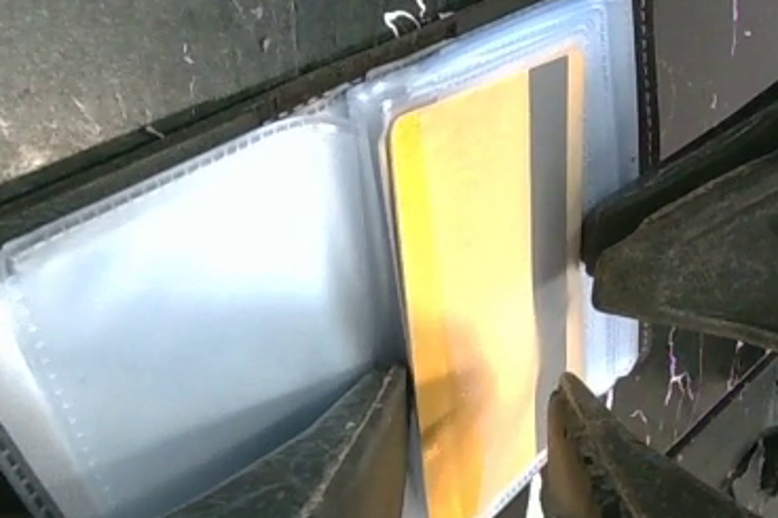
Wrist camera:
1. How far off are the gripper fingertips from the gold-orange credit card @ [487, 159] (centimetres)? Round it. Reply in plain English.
That's about 4 cm.
